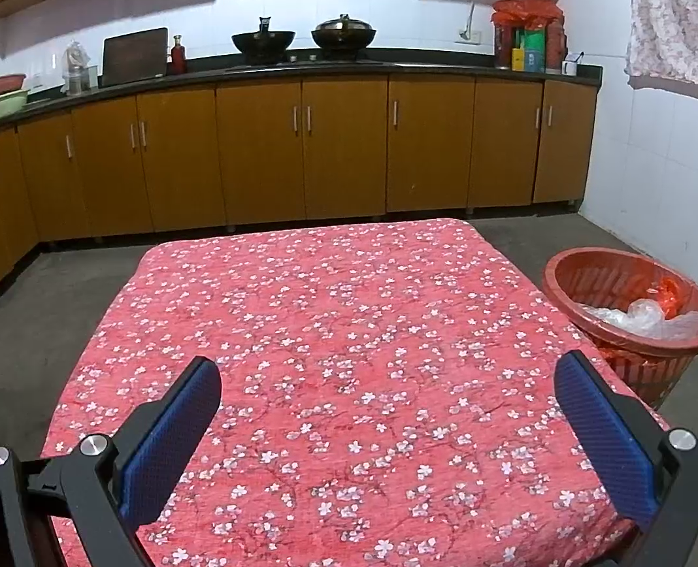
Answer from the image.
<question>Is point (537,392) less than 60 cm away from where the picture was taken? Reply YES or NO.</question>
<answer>YES</answer>
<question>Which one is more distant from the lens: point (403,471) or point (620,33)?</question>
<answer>point (620,33)</answer>
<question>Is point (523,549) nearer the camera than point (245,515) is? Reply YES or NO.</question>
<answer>YES</answer>
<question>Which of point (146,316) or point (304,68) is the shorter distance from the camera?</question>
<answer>point (146,316)</answer>
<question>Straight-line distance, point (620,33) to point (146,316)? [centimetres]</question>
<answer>219.9 cm</answer>
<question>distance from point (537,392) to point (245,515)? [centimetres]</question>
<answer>25.9 cm</answer>
